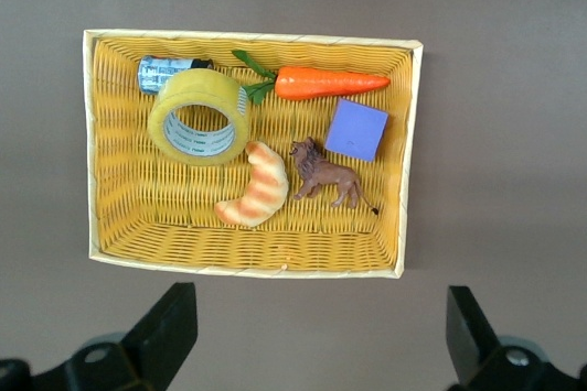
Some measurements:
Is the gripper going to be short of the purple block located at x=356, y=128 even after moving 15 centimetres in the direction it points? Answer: yes
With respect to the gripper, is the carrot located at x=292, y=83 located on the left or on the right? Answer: left
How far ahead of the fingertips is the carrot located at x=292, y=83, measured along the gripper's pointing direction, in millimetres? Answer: 372 millimetres
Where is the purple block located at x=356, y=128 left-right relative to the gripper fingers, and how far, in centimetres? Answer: 1.8 centimetres to the right
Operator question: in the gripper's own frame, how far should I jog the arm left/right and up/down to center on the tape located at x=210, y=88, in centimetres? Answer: 14.6 centimetres to the left; 8.1 centimetres up
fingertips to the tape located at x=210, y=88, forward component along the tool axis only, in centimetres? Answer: 32.3 centimetres
